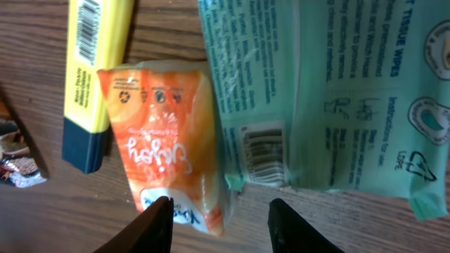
For alignment with the yellow highlighter located at column 99, row 17, the direction of travel is left.
The forward distance from the fingertips along the gripper's pointing direction to the yellow highlighter located at column 99, row 17 is 3.1 cm.
